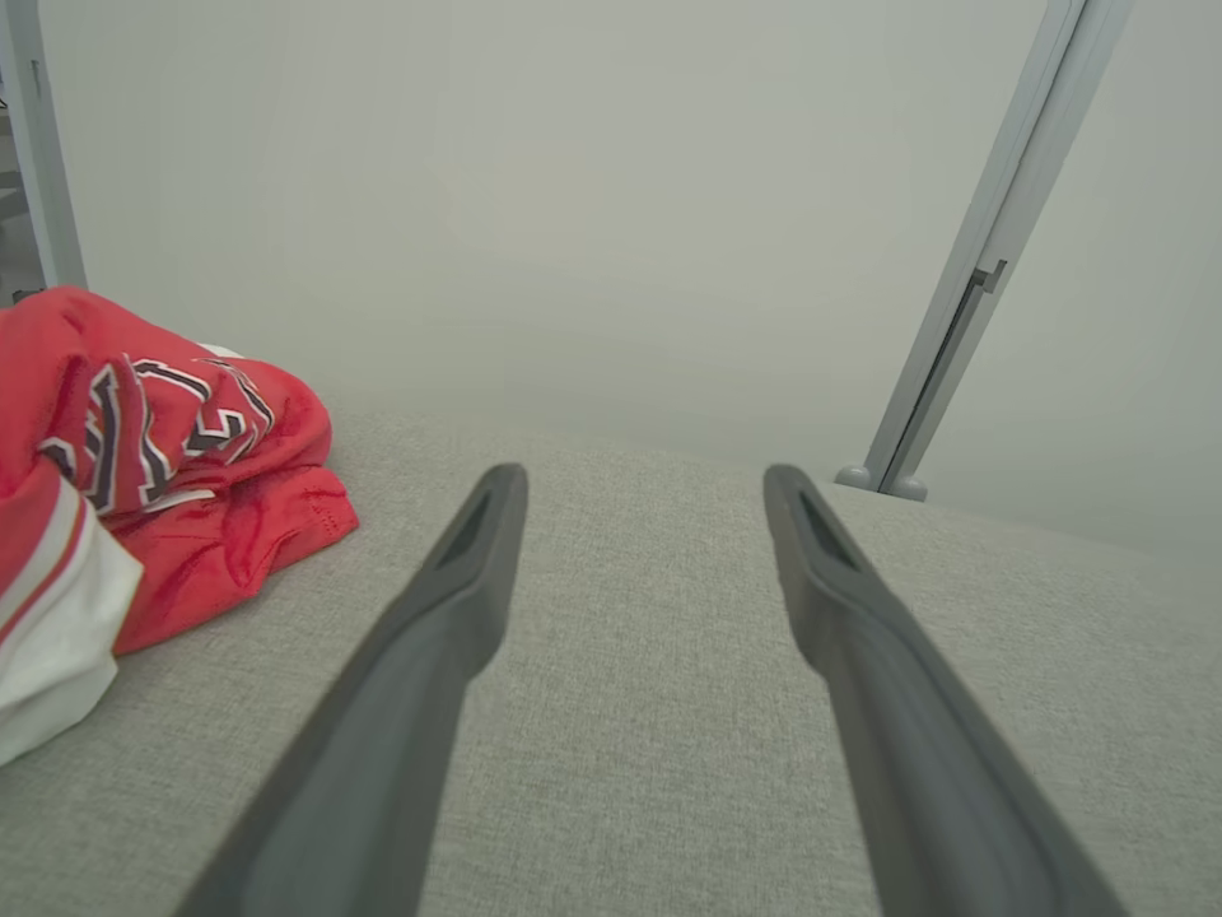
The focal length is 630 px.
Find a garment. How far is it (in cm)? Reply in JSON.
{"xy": [42, 508], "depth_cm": 18.0}
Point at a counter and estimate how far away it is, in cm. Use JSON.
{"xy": [1124, 636], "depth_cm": 33.7}
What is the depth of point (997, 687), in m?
0.282
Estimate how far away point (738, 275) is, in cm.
64.9
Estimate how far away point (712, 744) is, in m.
0.231
